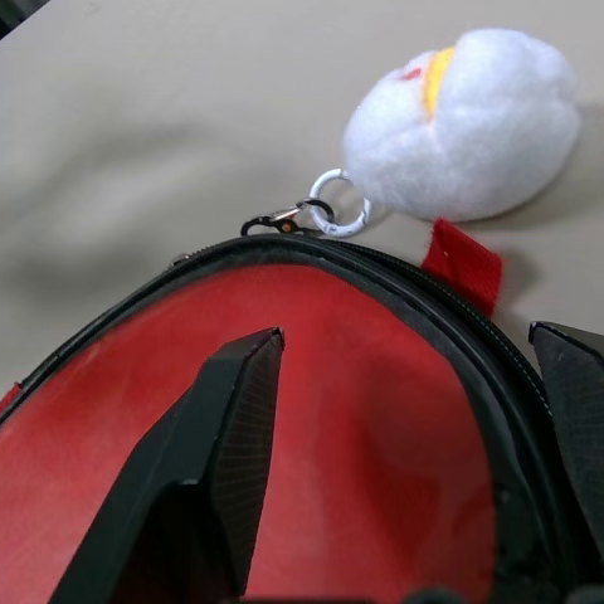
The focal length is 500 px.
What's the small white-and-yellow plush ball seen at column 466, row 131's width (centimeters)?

6.7 centimeters

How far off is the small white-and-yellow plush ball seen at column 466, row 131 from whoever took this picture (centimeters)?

12.8 centimeters

